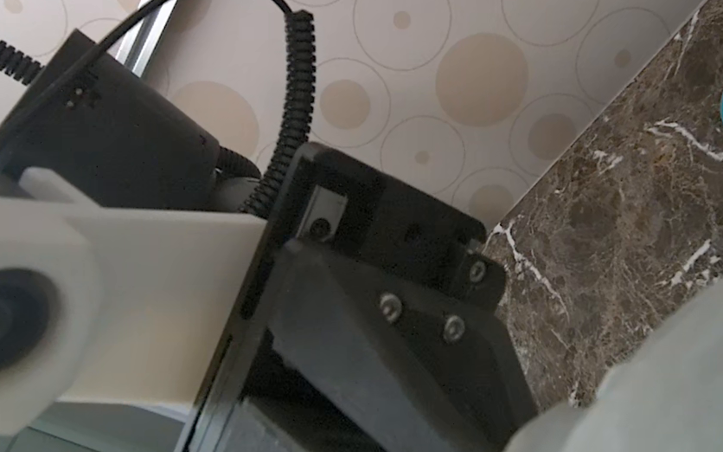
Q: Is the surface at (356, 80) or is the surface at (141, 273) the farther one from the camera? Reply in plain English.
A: Ranking the surface at (356, 80) and the surface at (141, 273) by depth, the farther comes out as the surface at (356, 80).
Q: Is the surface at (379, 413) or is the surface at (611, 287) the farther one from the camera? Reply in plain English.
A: Ranking the surface at (379, 413) and the surface at (611, 287) by depth, the farther comes out as the surface at (611, 287).
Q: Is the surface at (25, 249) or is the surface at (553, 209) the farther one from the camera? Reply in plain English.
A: Ranking the surface at (25, 249) and the surface at (553, 209) by depth, the farther comes out as the surface at (553, 209).
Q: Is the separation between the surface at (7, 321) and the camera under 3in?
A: Nope
